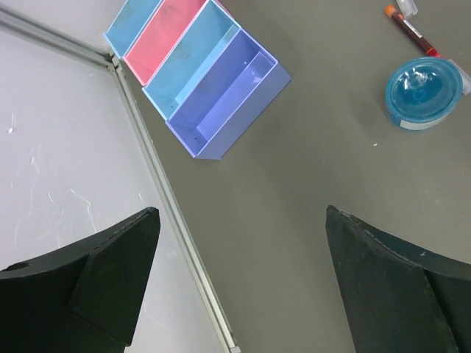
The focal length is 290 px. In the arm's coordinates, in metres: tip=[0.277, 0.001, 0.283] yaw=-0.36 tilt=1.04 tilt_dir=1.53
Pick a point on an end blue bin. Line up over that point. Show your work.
End blue bin: pixel (246, 77)
Spot straight below the gripper: (338, 206)
Offset right in the picture ≈ -0.126 m
Offset up in the picture ≈ 0.198 m
Picture right, in the arm's axes = (cos(yaw), sin(yaw)) = (cos(-0.36), sin(-0.36)) = (0.936, -0.352)
Picture up, in the arm's axes = (-sin(yaw), cos(yaw)) = (0.352, 0.936)
Move = offset right × picture right + offset up × picture up = -0.126 × (0.936, -0.352) + 0.198 × (0.352, 0.936) = (-0.048, 0.230) m
New position = tip + move = (0.277, 0.001) + (-0.048, 0.230) = (0.229, 0.231) m
Distance to move = √((-0.048)² + 0.230²) = 0.235 m
Already lined up (within 0.02 m)? 0.235 ≥ 0.02, so no
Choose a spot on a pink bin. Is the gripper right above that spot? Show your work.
Pink bin: pixel (171, 20)
Spot straight below the gripper: (338, 206)
Offset right in the picture ≈ -0.240 m
Offset up in the picture ≈ 0.305 m
Picture right, in the arm's axes = (cos(yaw), sin(yaw)) = (cos(-0.36), sin(-0.36)) = (0.936, -0.352)
Picture up, in the arm's axes = (-sin(yaw), cos(yaw)) = (0.352, 0.936)
Move = offset right × picture right + offset up × picture up = -0.240 × (0.936, -0.352) + 0.305 × (0.352, 0.936) = (-0.117, 0.370) m
New position = tip + move = (0.277, 0.001) + (-0.117, 0.370) = (0.160, 0.371) m
Distance to move = √((-0.117)² + 0.370²) = 0.388 m
Lined up (within 0.02 m)? 0.388 ≥ 0.02, so no
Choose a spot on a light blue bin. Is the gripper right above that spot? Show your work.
Light blue bin: pixel (213, 29)
Spot straight below the gripper: (338, 206)
Offset right in the picture ≈ -0.165 m
Offset up in the picture ≈ 0.273 m
Picture right, in the arm's axes = (cos(yaw), sin(yaw)) = (cos(-0.36), sin(-0.36)) = (0.936, -0.352)
Picture up, in the arm's axes = (-sin(yaw), cos(yaw)) = (0.352, 0.936)
Move = offset right × picture right + offset up × picture up = -0.165 × (0.936, -0.352) + 0.273 × (0.352, 0.936) = (-0.058, 0.314) m
New position = tip + move = (0.277, 0.001) + (-0.058, 0.314) = (0.219, 0.315) m
Distance to move = √((-0.058)² + 0.314²) = 0.319 m
Lined up (within 0.02 m)? 0.319 ≥ 0.02, so no
